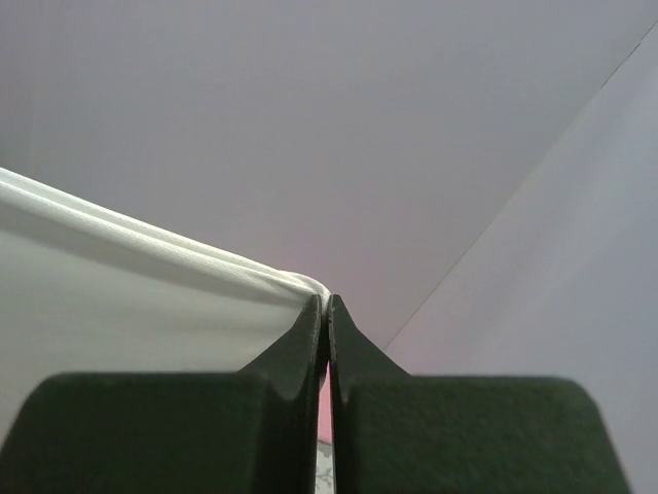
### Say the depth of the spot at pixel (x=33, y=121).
0.721 m

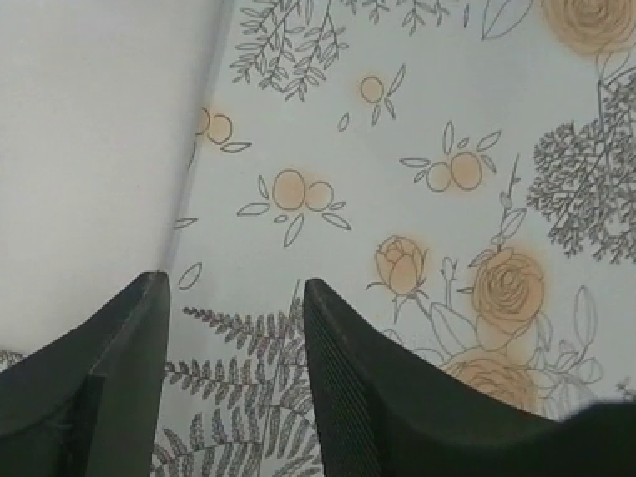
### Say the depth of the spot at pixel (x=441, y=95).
0.222 m

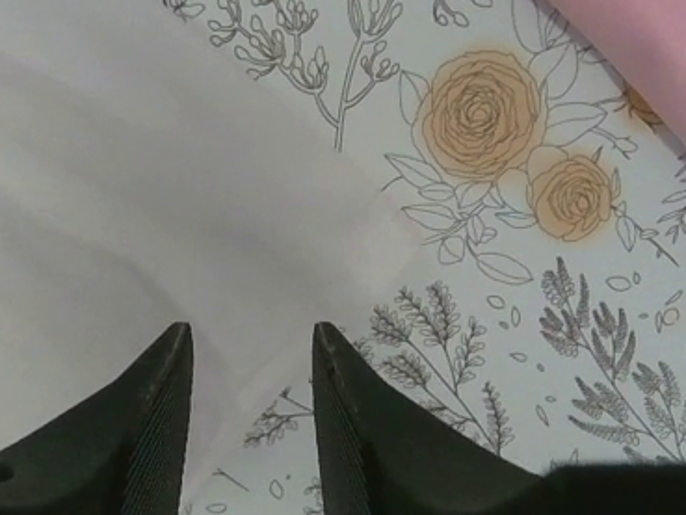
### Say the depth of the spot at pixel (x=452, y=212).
0.232 m

